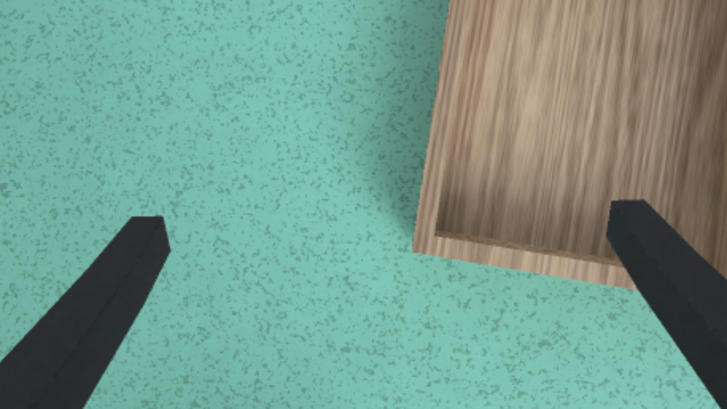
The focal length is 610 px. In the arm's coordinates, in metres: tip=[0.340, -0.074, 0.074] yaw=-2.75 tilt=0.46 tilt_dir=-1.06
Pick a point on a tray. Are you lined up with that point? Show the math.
Tray: at (603, 93)
Where the gripper would land: (404, 185)
Offset right in the picture ≈ 0.083 m
Offset up in the picture ≈ 0.035 m
Picture right, in the arm's axes = (cos(yaw), sin(yaw)) = (cos(-2.75), sin(-2.75)) = (-0.924, -0.382)
Picture up, in the arm's axes = (-sin(yaw), cos(yaw)) = (0.382, -0.924)
Move = offset right × picture right + offset up × picture up = 0.083 × (-0.924, -0.382) + 0.035 × (0.382, -0.924) = (-0.063, -0.064) m
Target = tip + move = (0.340, -0.074) + (-0.063, -0.064) = (0.277, -0.138) m
Distance to move = √((-0.063)² + (-0.064)²) = 0.090 m
Lined up (within 0.02 m)? 0.090 ≥ 0.02, so no
